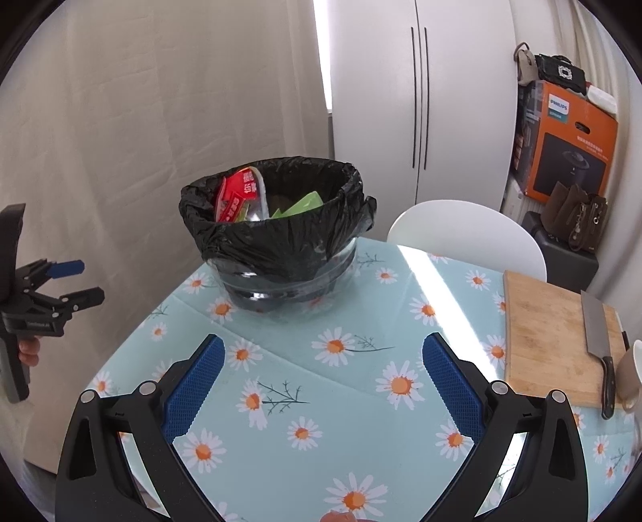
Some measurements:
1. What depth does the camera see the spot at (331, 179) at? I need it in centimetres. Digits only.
38.4
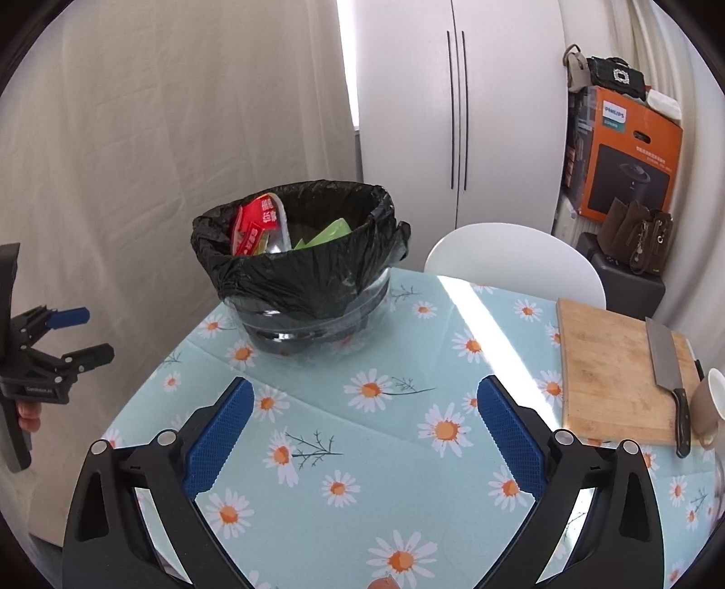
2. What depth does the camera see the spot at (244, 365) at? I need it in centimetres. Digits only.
37.3
